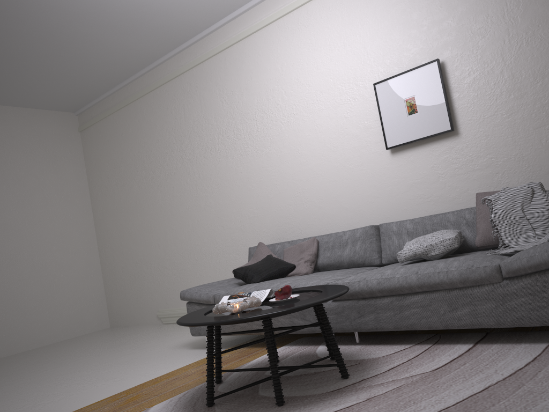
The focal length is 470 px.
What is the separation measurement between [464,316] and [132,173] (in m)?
4.97

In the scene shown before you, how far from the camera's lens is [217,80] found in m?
5.25

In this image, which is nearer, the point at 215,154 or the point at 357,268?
the point at 357,268

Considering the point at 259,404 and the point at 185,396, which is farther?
the point at 185,396

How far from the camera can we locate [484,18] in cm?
351

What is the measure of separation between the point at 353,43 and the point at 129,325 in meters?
4.81

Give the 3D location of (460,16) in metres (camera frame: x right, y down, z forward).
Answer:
(1.27, -1.44, 3.62)

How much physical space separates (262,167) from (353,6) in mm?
1759

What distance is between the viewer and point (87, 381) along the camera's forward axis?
140 inches

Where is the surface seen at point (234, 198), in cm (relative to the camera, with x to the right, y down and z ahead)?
(-64, -8, 520)

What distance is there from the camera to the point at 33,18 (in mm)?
4412

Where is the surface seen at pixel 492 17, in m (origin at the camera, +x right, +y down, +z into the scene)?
(1.46, -1.38, 3.47)

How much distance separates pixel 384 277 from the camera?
2.87 meters

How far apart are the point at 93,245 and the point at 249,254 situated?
3.34 m

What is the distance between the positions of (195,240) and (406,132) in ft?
9.50

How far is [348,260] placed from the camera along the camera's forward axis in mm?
3865

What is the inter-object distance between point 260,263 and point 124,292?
337 centimetres

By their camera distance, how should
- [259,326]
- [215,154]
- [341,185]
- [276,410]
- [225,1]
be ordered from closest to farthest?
1. [276,410]
2. [259,326]
3. [341,185]
4. [225,1]
5. [215,154]

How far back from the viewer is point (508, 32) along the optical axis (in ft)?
11.2

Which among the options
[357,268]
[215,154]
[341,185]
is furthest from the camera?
[215,154]

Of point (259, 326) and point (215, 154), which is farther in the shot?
point (215, 154)

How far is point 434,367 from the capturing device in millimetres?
2307

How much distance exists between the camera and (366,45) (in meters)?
4.11
